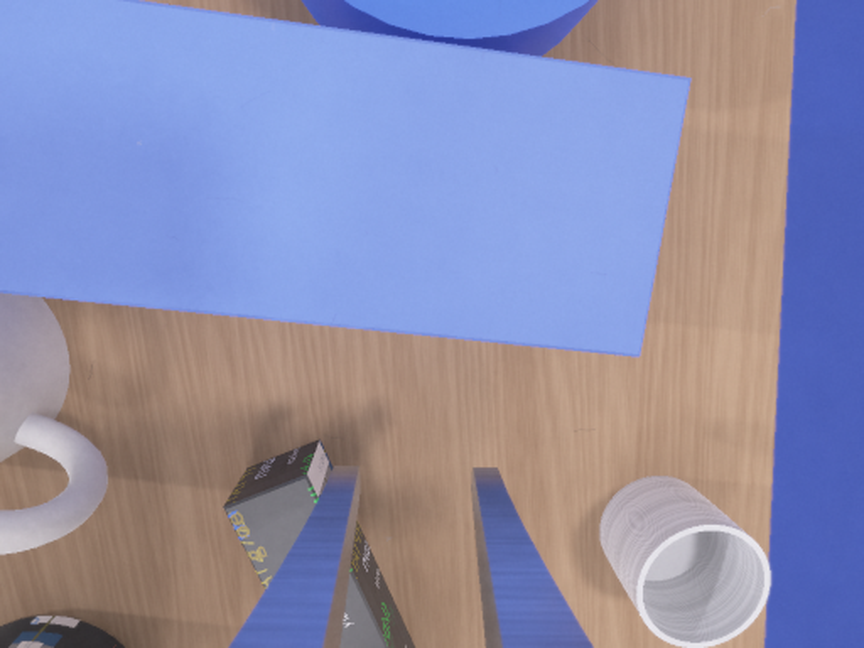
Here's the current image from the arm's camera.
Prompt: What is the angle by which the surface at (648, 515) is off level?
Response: 89 degrees.

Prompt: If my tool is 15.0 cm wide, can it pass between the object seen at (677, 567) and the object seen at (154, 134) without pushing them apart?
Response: No.

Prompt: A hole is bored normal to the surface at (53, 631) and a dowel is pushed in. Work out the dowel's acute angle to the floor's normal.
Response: 90 degrees.

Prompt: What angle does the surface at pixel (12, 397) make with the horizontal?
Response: 90 degrees.

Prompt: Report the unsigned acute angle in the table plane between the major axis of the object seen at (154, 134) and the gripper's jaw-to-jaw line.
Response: 5 degrees.

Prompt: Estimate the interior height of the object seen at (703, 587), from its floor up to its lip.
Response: 3.1 cm.

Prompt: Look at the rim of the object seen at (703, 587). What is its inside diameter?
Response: 4.0 cm.

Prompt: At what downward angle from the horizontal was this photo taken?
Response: 79 degrees.

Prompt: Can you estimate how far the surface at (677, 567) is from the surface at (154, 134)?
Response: 22.2 cm.

